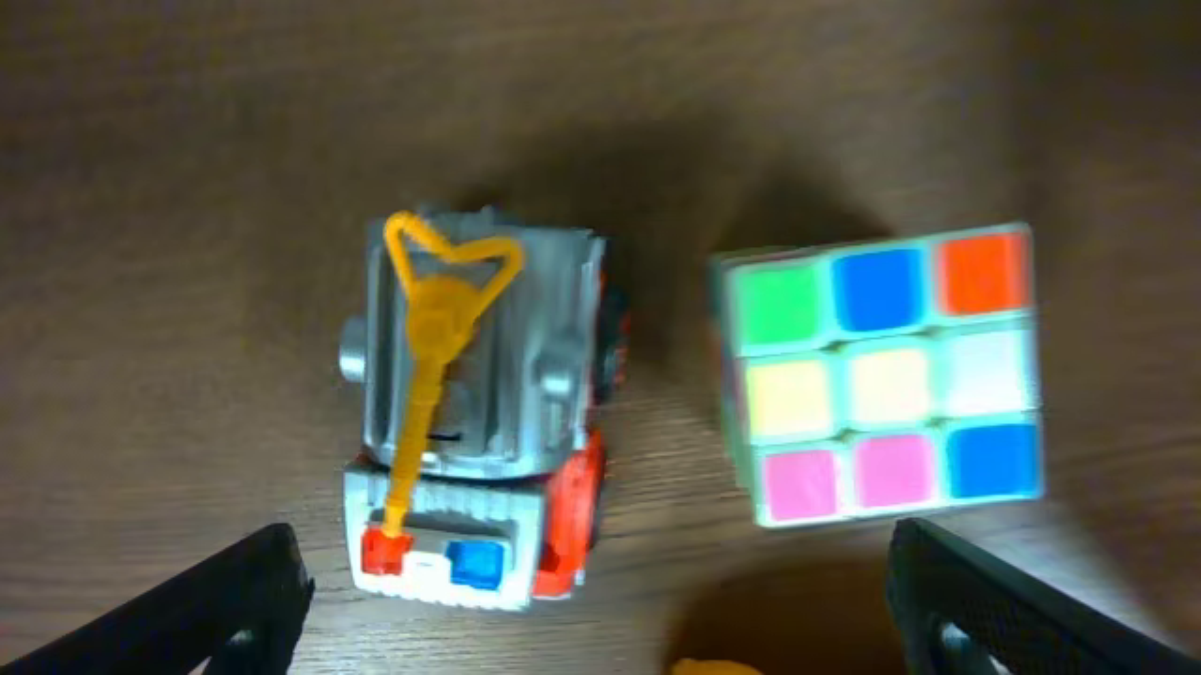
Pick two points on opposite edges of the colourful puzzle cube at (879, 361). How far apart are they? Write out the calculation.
Physical size: about 5.5 cm
Edge pixels: (867, 245), (895, 511)
Size in the image = sqrt((895 - 867)^2 + (511 - 245)^2) = 267 px
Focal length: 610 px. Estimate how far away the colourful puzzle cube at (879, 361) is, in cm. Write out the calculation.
Distance from the camera = focal length * physical size / size in the image = 610 * 5.5 / 267 = 12.6 cm
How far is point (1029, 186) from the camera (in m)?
0.166
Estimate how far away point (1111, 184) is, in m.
0.164
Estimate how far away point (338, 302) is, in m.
0.187
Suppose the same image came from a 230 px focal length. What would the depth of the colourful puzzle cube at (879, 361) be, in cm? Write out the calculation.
Distance from the camera = focal length * physical size / size in the image = 230 * 5.5 / 267 = 4.7 cm
